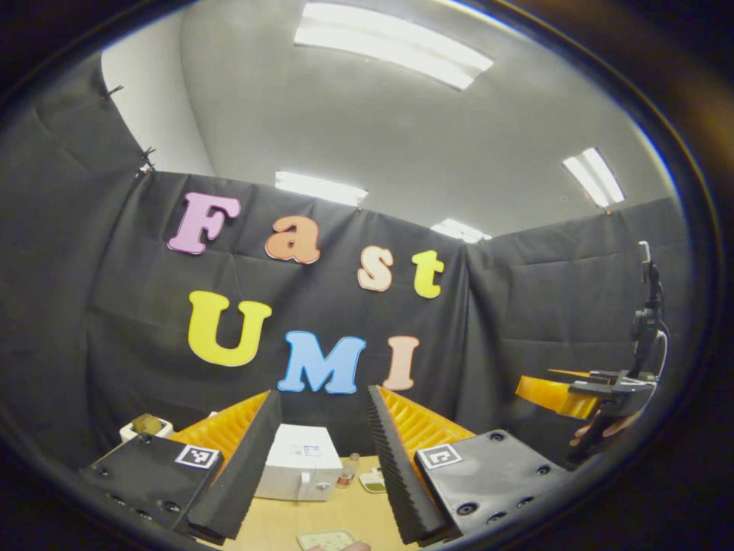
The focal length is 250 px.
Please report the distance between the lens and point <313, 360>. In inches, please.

38.7 inches.

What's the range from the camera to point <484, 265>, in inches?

53.8 inches.

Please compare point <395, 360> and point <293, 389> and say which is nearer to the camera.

Point <293, 389>.

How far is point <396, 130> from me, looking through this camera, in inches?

88.9 inches.

